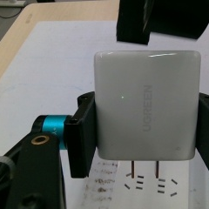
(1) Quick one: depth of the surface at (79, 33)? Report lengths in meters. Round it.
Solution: About 0.43 meters.
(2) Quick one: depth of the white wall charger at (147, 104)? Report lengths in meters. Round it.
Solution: About 0.08 meters.
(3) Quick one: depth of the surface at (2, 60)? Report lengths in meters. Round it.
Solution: About 0.45 meters.
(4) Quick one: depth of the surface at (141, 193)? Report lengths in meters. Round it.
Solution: About 0.21 meters.
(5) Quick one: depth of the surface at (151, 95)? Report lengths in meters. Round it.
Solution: About 0.08 meters.
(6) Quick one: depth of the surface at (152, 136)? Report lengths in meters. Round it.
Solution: About 0.09 meters.
